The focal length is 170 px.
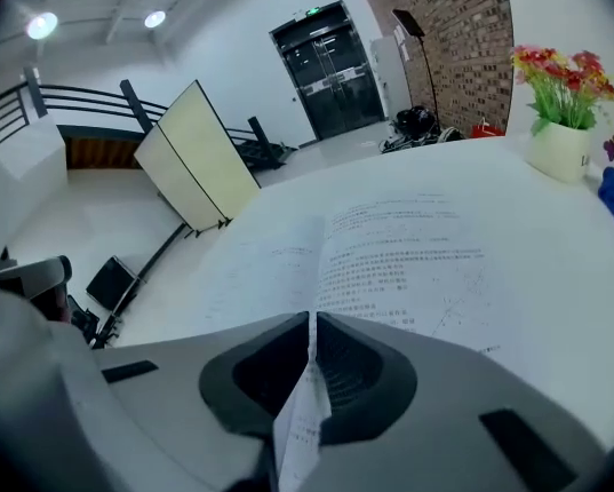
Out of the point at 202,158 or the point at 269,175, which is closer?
the point at 202,158

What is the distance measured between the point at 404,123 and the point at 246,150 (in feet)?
12.124

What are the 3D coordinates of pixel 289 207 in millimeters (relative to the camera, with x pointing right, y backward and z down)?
(-34, -328, -74)

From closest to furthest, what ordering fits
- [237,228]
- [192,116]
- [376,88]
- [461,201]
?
[461,201] < [237,228] < [192,116] < [376,88]

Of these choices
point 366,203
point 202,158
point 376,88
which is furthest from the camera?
point 376,88

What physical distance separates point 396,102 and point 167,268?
5.412m

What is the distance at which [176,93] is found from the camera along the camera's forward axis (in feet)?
9.883

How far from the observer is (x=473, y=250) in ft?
0.407

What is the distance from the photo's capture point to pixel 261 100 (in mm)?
3659

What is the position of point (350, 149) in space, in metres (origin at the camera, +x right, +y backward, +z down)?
(0.808, -2.850, -1.795)

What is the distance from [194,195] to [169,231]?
1921 millimetres

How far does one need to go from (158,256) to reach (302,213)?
4393 millimetres

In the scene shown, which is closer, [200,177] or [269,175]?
[200,177]

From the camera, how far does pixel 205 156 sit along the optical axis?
186.9 cm

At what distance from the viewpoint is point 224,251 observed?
12.38 inches

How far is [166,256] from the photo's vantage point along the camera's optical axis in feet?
9.886

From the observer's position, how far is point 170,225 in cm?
350.0

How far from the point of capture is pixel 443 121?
1629 mm

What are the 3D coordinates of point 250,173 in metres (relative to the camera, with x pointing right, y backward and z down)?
(-0.716, -2.007, -0.907)

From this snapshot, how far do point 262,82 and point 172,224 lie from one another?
4291 mm

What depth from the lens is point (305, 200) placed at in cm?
32.5

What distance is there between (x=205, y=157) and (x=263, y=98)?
3314mm

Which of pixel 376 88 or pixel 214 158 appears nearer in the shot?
pixel 214 158
